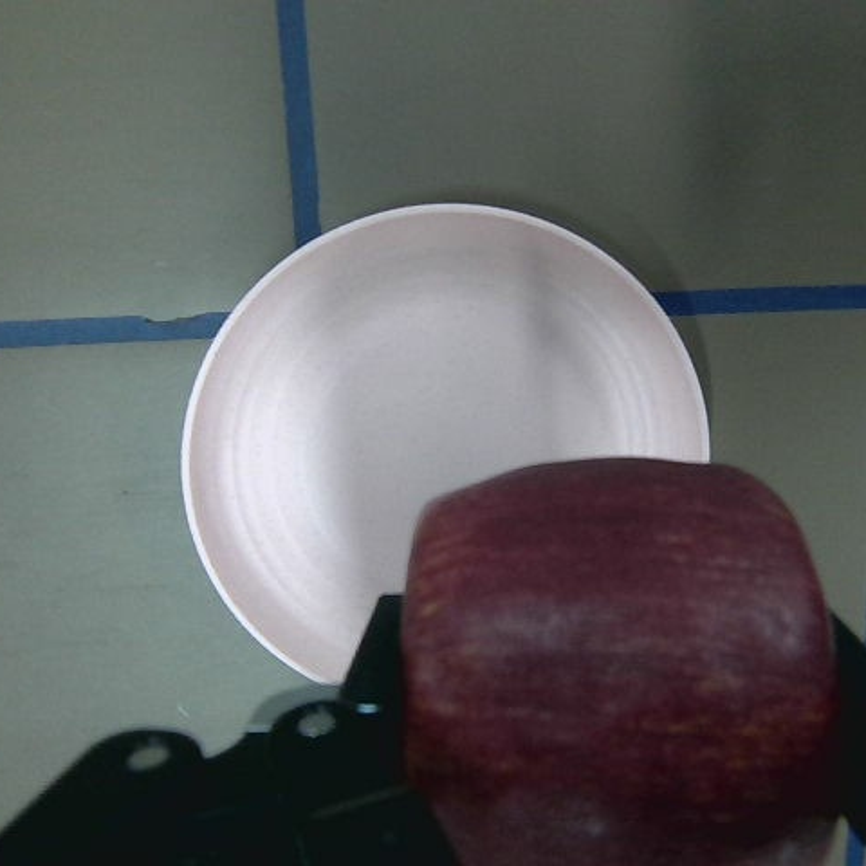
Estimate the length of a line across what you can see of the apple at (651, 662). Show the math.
True size ≈ 6.4 cm
Edges: (405, 662), (834, 662)
Size in the image = 834 − 405 = 429 px
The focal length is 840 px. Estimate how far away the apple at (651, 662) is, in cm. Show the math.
Depth = focal length × true size / size in the image = 840 × 6.4 / 429 = 12.5 cm
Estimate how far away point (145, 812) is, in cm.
9.1
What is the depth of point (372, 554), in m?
0.345
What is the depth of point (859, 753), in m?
0.119
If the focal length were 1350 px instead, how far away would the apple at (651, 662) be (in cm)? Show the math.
Depth = focal length × true size / size in the image = 1350 × 6.4 / 429 = 20.1 cm
